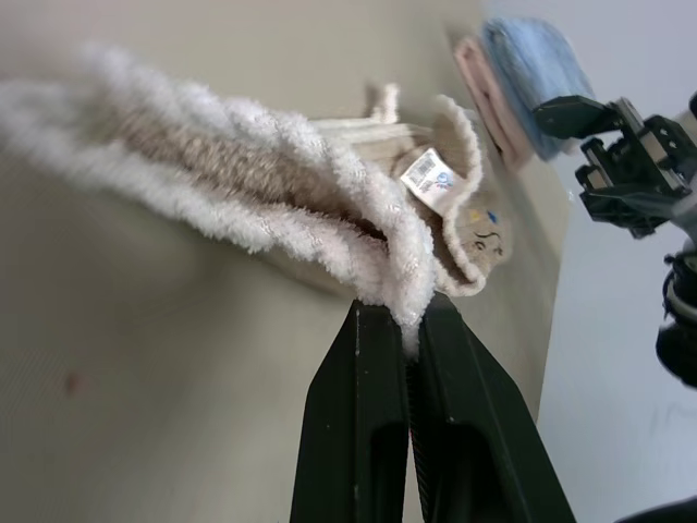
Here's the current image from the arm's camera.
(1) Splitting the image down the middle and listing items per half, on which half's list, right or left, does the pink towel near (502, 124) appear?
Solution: Right.
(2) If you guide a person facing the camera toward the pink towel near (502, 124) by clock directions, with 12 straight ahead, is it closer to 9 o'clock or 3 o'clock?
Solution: 9 o'clock.
